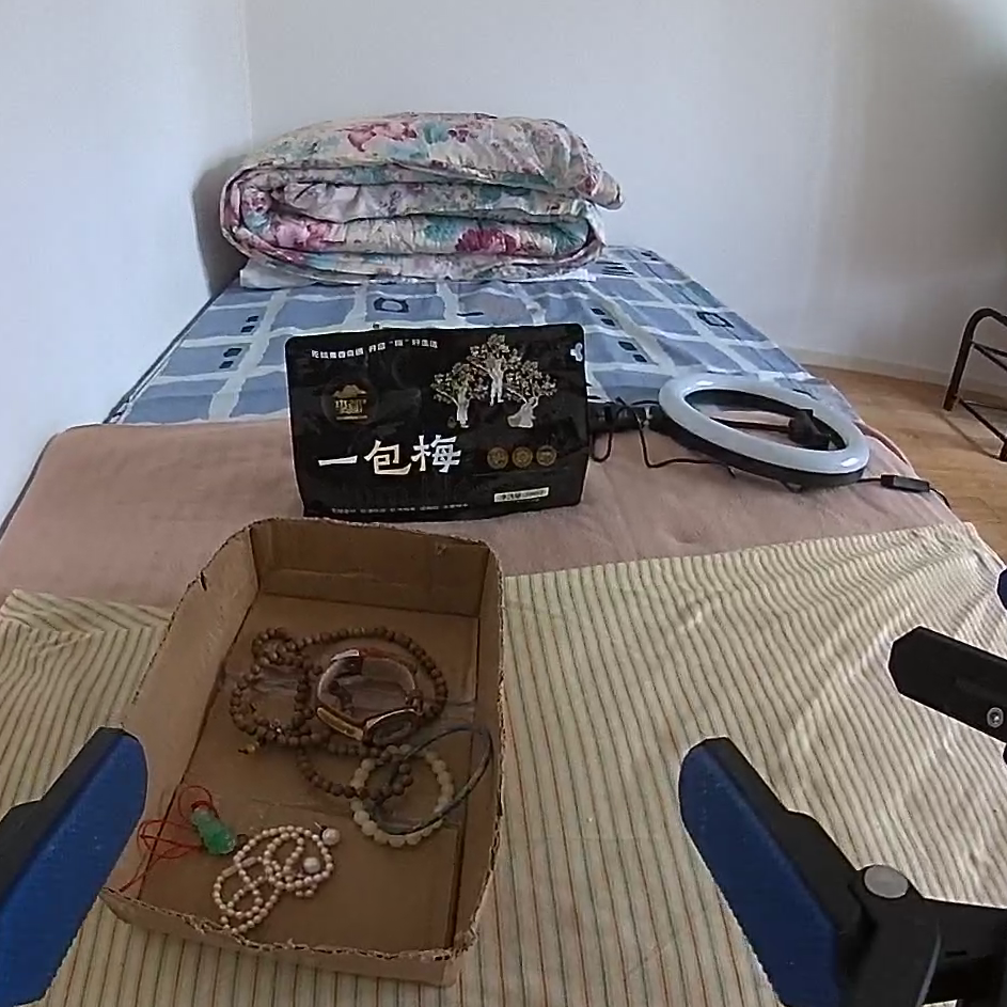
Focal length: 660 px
**Question:** quick one: does the striped cloth near <672, 692> move right or left to get to the black snack bag near <437, 425>? Return JSON.
**Answer:** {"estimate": "left"}

**Question:** Is the striped cloth near <672, 692> located up or down from the black snack bag near <437, 425>, as seen in the picture? Return JSON.
**Answer:** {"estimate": "down"}

**Question:** Please say whether the black snack bag near <437, 425> is too wide for gripper fingers that open to 0.061 meters. Return JSON.
**Answer:** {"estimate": true}

